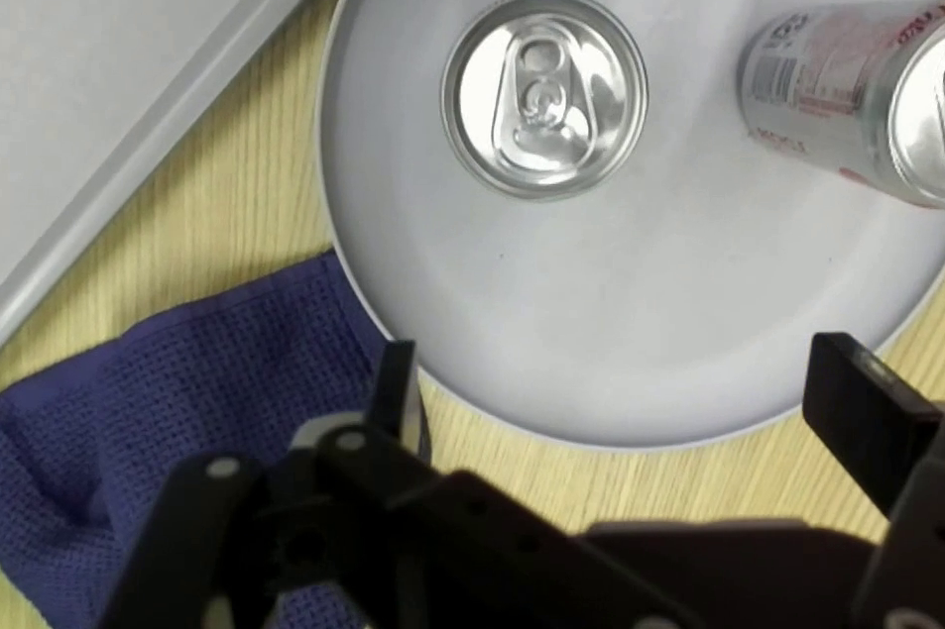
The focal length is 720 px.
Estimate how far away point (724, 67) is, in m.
0.287
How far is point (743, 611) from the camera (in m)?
0.079
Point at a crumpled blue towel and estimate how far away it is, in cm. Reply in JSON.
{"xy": [191, 390], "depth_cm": 29.0}
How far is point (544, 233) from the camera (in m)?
0.311
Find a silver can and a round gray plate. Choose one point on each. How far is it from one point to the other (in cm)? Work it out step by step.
Silver can: at (916, 100), depth ≈ 18.9 cm
Round gray plate: at (630, 323), depth ≈ 32.4 cm
Offset in the image plane ≈ 8.0 cm
Depth offset = 32.4 − 18.9 = 13.5 cm
Straight-line distance = √(offset in the image plane² + depth offset²) = √(8.0² + 13.5²) = 15.7 cm
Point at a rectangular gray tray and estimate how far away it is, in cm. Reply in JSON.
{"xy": [35, 85], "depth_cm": 29.6}
